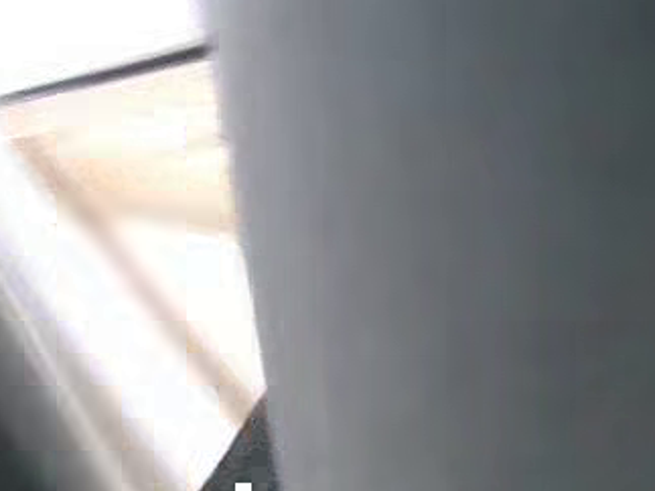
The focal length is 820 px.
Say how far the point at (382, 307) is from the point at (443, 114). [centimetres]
Roughly 1.3 cm.
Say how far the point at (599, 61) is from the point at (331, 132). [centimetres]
Roughly 1.6 cm.
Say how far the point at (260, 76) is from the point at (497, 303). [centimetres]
Roughly 1.9 cm.
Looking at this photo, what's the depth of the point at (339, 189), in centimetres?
I'd say 4.9 cm.
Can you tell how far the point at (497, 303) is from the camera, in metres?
0.046 m.
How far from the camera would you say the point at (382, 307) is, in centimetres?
Around 5.0 cm.
